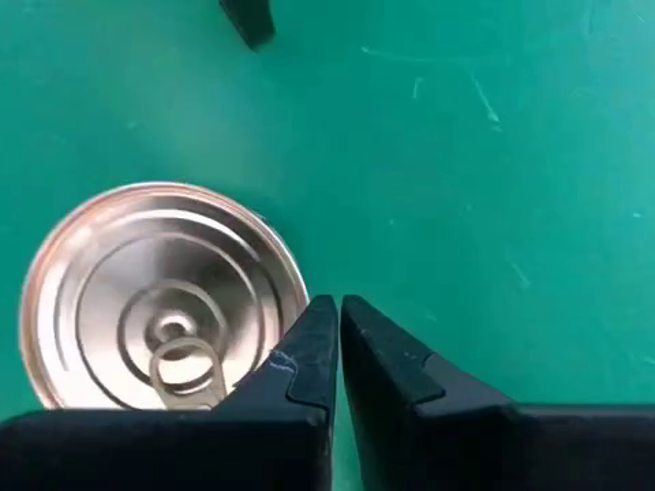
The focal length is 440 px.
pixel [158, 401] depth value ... 129 mm
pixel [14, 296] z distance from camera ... 166 mm
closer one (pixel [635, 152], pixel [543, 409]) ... pixel [543, 409]
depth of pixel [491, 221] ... 166 mm
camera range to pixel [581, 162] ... 165 mm
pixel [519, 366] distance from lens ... 170 mm
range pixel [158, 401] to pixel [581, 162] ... 165 mm
